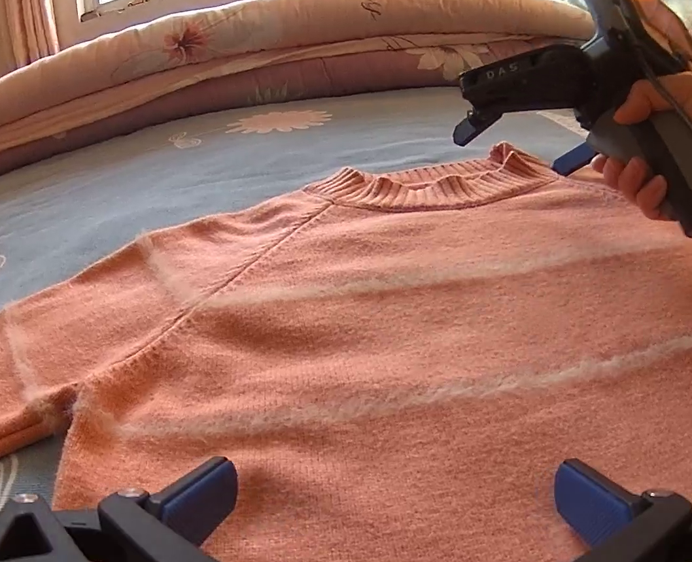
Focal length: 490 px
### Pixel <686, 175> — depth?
21.0 cm

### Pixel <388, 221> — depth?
31.7 cm

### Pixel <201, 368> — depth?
21.3 cm

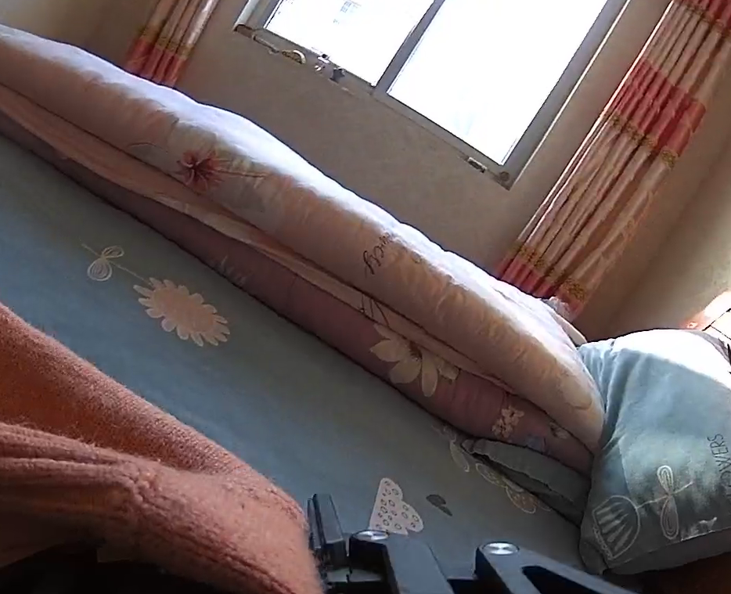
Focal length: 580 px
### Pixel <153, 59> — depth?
237.0 cm

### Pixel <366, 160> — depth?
249.6 cm

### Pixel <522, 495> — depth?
91.0 cm

